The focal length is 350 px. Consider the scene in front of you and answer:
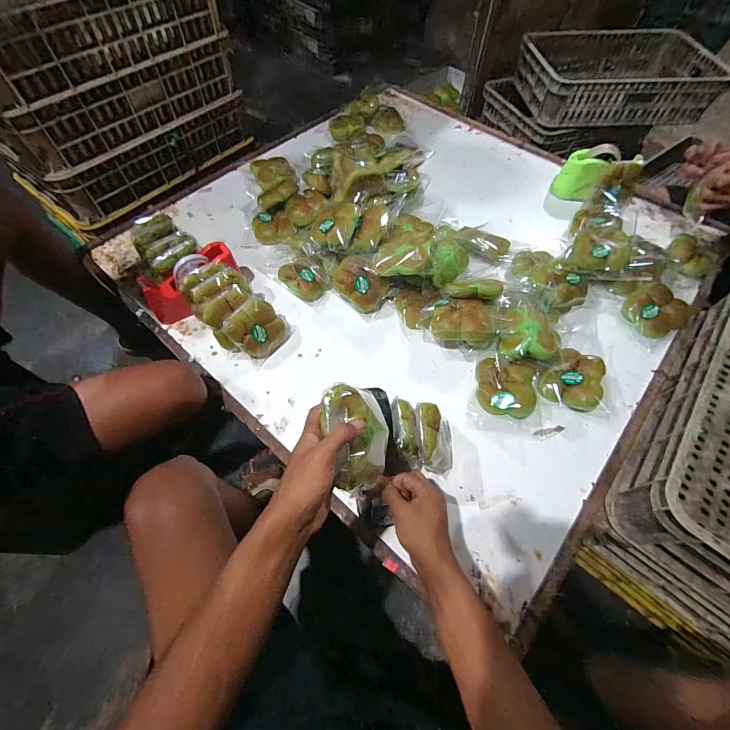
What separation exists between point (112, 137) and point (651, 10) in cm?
264.8

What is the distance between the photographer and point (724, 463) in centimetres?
63.3

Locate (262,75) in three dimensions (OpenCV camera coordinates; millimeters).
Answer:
(-568, -1609, 1918)

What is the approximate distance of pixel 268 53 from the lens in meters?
1.85

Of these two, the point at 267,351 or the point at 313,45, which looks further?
the point at 313,45

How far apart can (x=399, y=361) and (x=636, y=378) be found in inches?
18.50

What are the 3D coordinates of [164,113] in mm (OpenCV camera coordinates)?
(-507, -635, 872)

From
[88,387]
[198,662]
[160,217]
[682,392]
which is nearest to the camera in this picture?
[198,662]

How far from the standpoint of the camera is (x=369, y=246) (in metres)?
0.74

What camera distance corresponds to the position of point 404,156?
2.761ft

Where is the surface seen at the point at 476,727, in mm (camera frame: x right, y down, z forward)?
(111, 362, 344)

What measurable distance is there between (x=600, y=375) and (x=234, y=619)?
2.252 ft

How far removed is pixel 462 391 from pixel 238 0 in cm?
224.5

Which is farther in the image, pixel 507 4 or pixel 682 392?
pixel 507 4

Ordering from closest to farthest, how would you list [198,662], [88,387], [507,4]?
[198,662], [88,387], [507,4]

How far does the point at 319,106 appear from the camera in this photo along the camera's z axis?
200.1cm

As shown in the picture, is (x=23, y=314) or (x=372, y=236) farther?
(x=23, y=314)

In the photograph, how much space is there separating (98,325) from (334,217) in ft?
2.71

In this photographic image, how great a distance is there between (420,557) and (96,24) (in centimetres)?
113.4

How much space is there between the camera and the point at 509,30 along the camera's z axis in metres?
1.30

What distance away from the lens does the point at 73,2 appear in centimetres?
65.6

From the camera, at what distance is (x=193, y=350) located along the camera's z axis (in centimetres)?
71.6

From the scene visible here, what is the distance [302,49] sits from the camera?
1815mm
